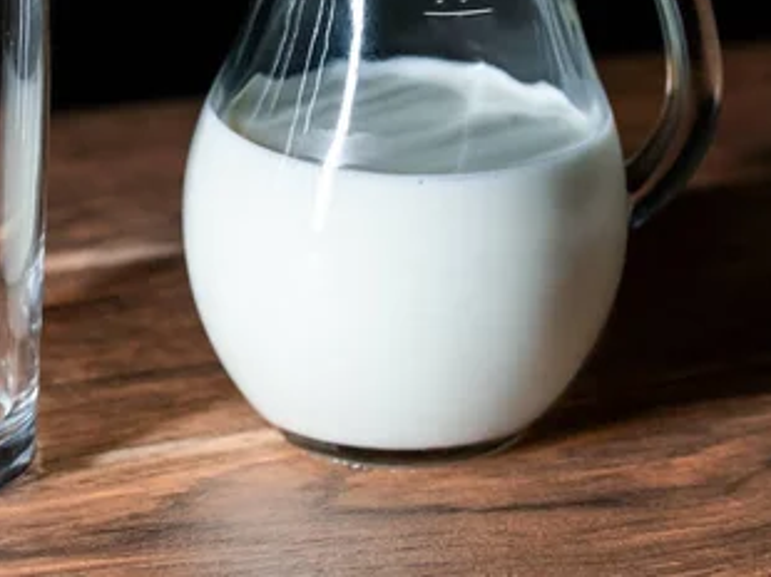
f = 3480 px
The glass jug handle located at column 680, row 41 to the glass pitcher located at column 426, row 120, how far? 8.0 cm
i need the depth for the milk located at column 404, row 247 74.7 cm
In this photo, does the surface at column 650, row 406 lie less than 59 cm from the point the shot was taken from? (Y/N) N
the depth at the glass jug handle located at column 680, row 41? 80.8 cm
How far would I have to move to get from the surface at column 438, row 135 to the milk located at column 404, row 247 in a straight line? 2.7 cm
